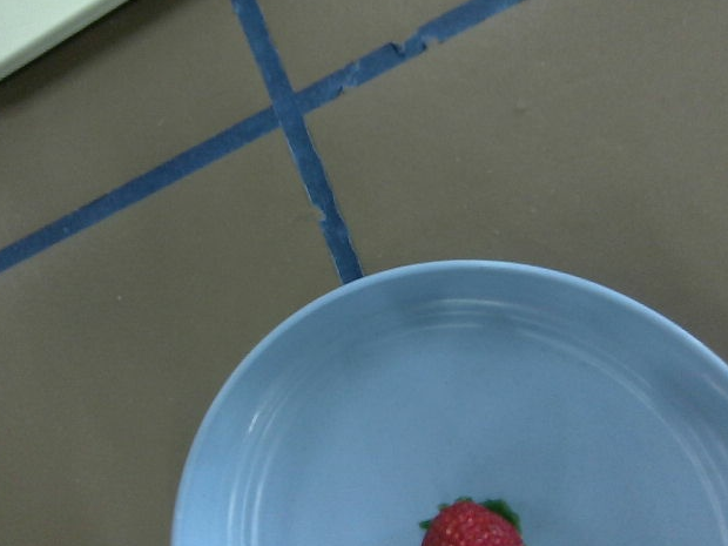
Between the surface at <579, 107> and the surface at <445, 66>, the distance is 5.0 centimetres.
The surface at <99, 290> is farther from the camera than the surface at <579, 107> by 4.6 centimetres.
The camera sees the surface at <445, 66> at a depth of 20.1 centimetres.
The scene depth at the surface at <328, 167> is 21.1 centimetres.
